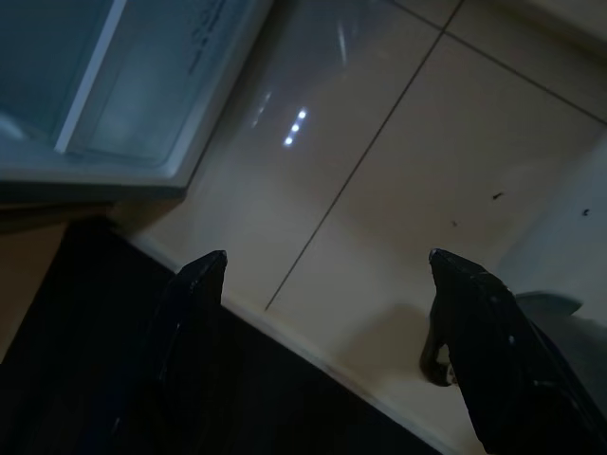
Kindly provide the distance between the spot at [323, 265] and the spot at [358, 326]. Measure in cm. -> 11.6 cm
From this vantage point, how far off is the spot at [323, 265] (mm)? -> 655 mm
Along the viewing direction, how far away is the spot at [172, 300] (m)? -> 0.080 m
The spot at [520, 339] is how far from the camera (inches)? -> 2.8 in
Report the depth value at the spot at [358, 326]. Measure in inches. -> 25.3 in
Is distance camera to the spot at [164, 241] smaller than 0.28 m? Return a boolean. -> false
